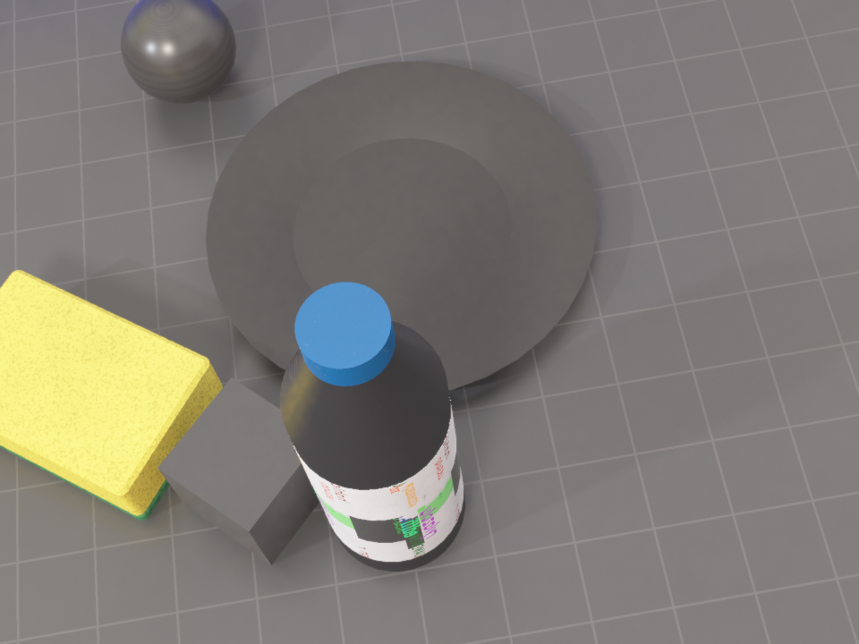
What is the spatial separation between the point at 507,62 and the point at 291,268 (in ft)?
0.52

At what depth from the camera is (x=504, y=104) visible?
617mm

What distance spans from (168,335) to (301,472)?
0.392 ft

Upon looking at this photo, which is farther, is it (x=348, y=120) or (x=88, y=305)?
(x=348, y=120)

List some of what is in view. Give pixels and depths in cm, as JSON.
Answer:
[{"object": "sponge", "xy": [94, 394], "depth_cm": 53.7}, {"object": "plate", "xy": [406, 212], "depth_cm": 60.4}]

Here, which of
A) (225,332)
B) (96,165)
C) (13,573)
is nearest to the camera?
(13,573)

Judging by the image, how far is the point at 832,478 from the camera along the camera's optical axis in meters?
0.53

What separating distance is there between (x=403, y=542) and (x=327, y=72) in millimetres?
270

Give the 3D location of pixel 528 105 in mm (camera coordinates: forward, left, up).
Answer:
(614, -48, 106)

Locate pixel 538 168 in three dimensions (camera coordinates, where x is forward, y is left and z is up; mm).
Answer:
(601, -52, 73)

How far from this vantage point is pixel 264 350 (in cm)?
56.5

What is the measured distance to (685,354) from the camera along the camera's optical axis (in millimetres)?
564

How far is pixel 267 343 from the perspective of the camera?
567mm

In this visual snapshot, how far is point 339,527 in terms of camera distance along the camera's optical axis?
496mm

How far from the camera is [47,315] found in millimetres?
556

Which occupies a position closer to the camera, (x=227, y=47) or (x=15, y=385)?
(x=15, y=385)

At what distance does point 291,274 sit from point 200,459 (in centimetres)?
11.8

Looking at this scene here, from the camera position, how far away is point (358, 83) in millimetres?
629
